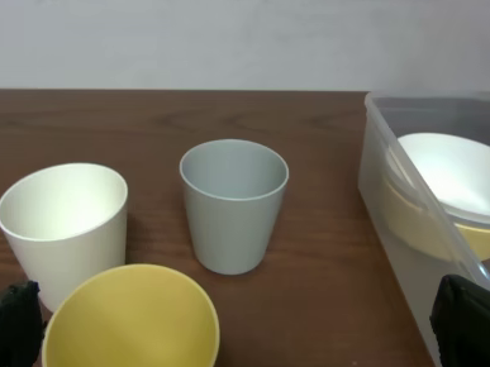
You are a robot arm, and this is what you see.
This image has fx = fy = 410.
Query: To focus on the yellow cup @ (x=132, y=329) instead of the white cup @ (x=233, y=171), should a photographer set the lens farther or nearer?
A. farther B. nearer
Result: B.
Query: To centre the yellow cup @ (x=132, y=329), which direction would be productive to pan, right or left?
A. right B. left
Result: B.
Query: If the photo is flipped horizontally, on which side of the white cup @ (x=233, y=171) would the yellow cup @ (x=132, y=329) appear: right or left?
A. left B. right
Result: B.
